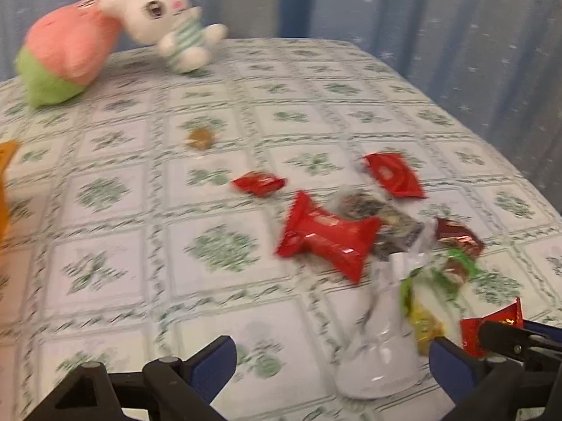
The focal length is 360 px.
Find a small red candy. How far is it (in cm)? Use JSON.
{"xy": [340, 240], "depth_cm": 24.4}
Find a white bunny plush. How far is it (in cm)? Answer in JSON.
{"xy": [156, 16], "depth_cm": 35.6}
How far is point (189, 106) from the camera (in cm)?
37.7
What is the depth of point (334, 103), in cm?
43.6
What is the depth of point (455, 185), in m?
0.366
